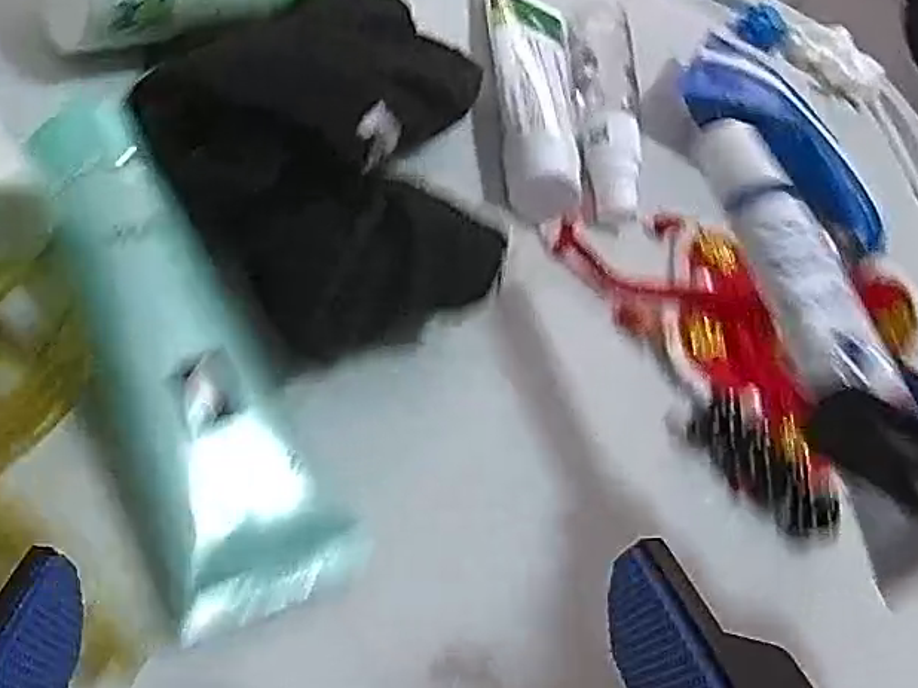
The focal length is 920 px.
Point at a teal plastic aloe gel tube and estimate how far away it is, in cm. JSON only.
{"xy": [239, 532], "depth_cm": 17.7}
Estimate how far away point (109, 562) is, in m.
0.18
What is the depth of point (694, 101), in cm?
31.9
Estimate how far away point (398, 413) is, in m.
0.22
